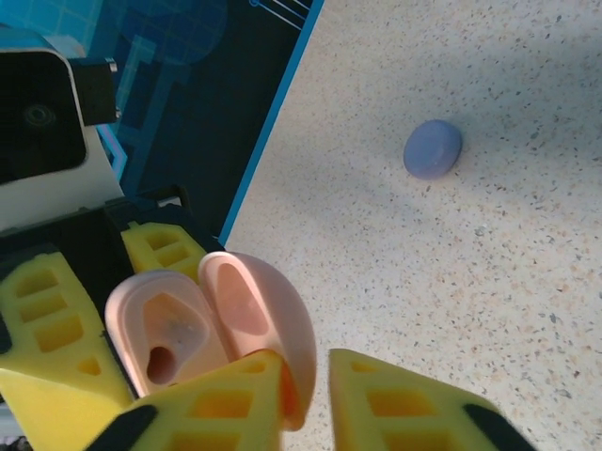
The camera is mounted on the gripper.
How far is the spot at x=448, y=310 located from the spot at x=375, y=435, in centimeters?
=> 22.5 cm
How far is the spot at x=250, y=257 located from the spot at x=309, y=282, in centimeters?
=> 33.2 cm
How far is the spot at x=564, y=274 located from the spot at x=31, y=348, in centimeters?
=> 24.2 cm
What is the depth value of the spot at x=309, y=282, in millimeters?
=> 416 mm
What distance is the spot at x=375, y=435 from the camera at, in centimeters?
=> 5.5 cm
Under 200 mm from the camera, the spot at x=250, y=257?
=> yep
